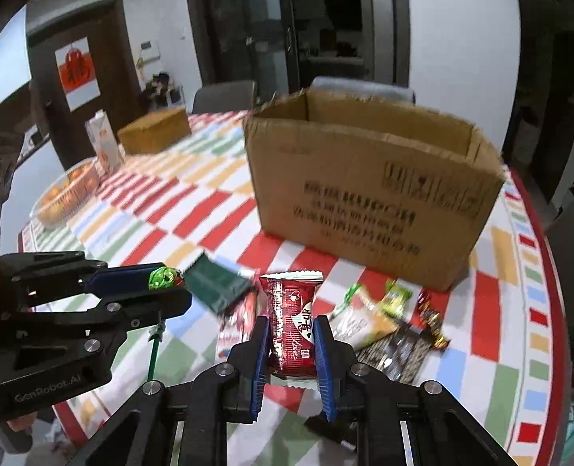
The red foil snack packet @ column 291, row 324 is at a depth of 10.5 centimetres.
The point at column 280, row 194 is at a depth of 25.0 centimetres.
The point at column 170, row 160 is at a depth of 56.3 centimetres.
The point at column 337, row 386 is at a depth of 6.6 centimetres.
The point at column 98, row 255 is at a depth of 33.0 centimetres.
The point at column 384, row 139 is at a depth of 15.7 centimetres.
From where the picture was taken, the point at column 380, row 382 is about 6.4 centimetres away.
